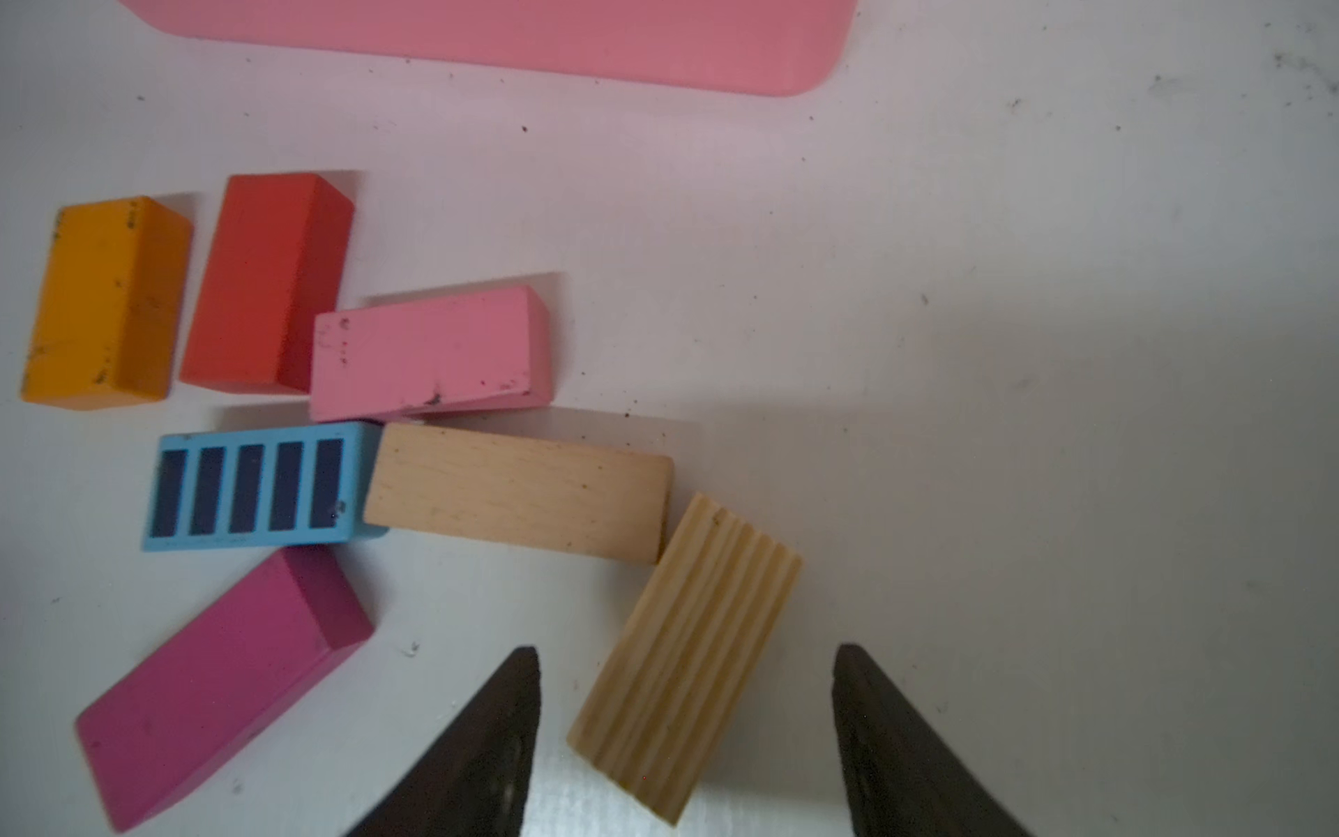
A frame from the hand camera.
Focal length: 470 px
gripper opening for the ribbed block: 30 millimetres.
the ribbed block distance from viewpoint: 111 millimetres.
